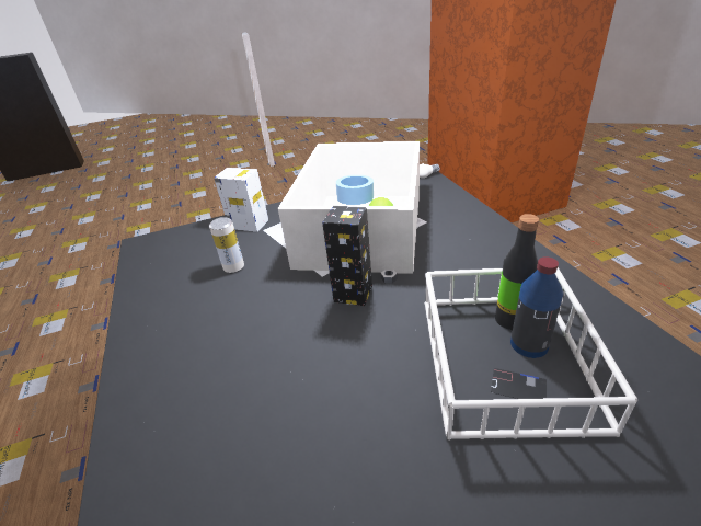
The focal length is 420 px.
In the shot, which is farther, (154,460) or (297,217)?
(297,217)

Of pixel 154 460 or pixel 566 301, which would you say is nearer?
pixel 154 460

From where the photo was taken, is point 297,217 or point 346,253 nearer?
point 346,253

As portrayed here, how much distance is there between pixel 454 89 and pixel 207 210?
1665mm

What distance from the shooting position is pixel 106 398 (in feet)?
2.53

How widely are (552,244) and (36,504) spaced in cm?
228.7

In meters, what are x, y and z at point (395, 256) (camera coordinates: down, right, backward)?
(-0.014, 0.104, -0.973)

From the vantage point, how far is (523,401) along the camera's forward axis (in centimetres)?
59.3

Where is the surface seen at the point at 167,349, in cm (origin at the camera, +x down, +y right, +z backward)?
(17.5, -37.3, -86.0)

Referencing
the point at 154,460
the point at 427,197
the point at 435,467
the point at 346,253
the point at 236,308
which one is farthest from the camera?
the point at 427,197

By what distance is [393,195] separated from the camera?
4.304 feet

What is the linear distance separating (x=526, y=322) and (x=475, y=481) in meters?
0.27

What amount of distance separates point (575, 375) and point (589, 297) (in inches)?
8.79

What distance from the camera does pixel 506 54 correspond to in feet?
5.86

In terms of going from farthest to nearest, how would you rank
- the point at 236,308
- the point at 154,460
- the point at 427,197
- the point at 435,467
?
the point at 427,197
the point at 236,308
the point at 154,460
the point at 435,467

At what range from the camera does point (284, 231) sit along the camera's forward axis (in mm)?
983

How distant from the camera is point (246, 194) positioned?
44.91 inches

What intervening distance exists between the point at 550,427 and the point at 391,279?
0.45m

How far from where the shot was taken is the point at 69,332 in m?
1.90

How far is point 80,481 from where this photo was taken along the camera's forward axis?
1.32 meters

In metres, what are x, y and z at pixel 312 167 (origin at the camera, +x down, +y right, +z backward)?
(-0.265, -0.105, -1.173)

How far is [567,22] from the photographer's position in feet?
5.90

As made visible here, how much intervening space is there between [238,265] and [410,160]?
1.894 ft
